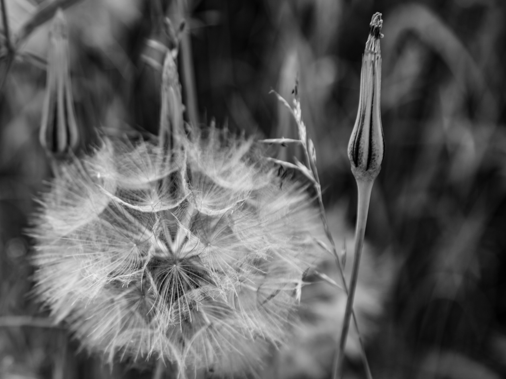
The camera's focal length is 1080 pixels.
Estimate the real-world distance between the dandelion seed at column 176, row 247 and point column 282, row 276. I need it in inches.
Roughly 1.2 inches

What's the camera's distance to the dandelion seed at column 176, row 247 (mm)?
Roughly 297 millimeters

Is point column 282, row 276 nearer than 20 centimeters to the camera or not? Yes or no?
No

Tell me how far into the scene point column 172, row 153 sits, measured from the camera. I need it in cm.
Roughly 30.3 centimeters

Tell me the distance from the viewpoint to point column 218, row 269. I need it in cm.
Roughly 29.4 centimeters

